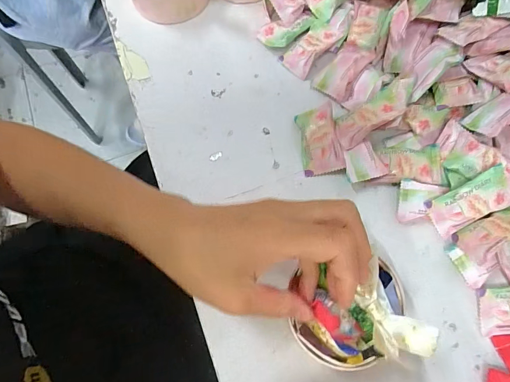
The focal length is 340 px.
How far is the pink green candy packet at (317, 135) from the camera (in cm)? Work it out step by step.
Edge pixels: (314, 108), (326, 174)
Actual size: about 6.2 cm
Size in pixels = sqrt((326 - 314)^2 + (174 - 108)^2) = 67 px
Depth = focal length * actual size / size in pixels = 340 * 6.2 / 67 = 31.5 cm
